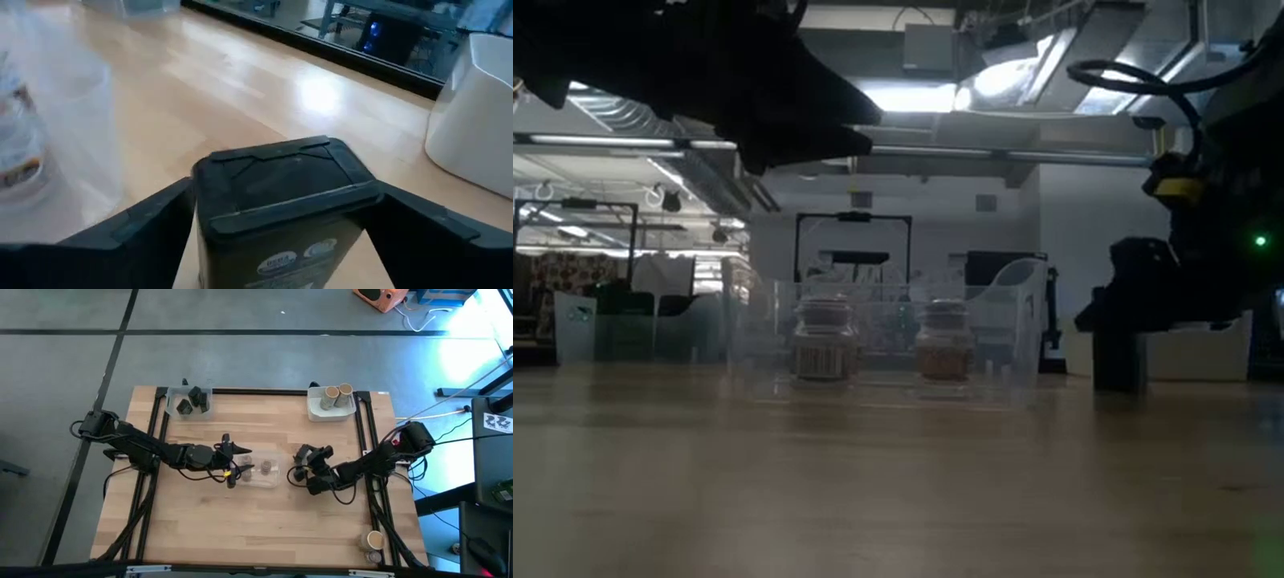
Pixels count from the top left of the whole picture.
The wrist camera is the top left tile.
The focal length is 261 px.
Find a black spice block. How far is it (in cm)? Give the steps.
Position in the image: (276, 204)
Opposite edges: (199, 222), (354, 209)
Span in the image = sqrt((354 - 199)**2 + (222 - 209)**2) = 156 px
Actual span ~ 4.4 cm
Distance = focal length * actual span / span in the image = 261 * 4.4 / 156 = 7.4 cm
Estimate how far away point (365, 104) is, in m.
0.289
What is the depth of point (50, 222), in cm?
14.7
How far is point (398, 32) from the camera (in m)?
2.392
